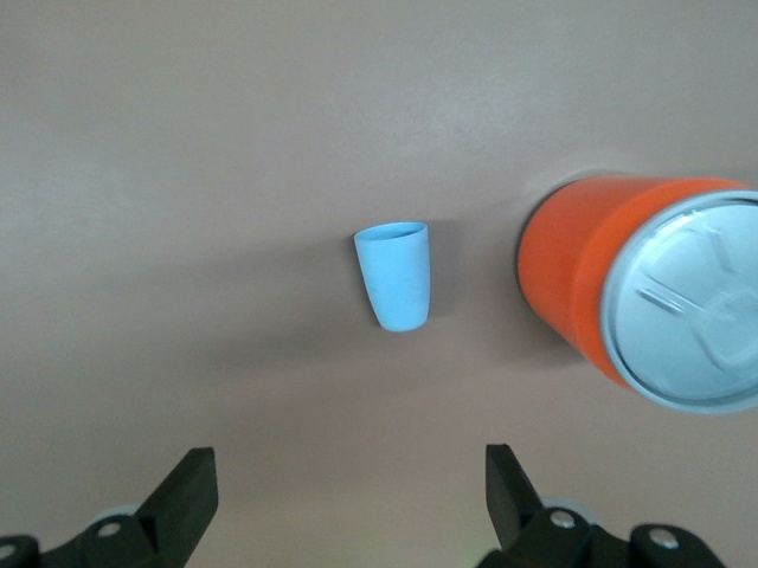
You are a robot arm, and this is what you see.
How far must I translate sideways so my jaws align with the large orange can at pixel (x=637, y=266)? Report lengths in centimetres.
19.0 right

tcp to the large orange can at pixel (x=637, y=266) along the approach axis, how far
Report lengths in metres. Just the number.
0.159

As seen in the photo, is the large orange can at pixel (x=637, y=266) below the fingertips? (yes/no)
No.

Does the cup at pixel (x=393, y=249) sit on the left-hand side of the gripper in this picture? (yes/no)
No.

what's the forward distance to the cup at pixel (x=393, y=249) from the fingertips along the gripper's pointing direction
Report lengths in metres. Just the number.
0.289

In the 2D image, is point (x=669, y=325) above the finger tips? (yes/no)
Yes.

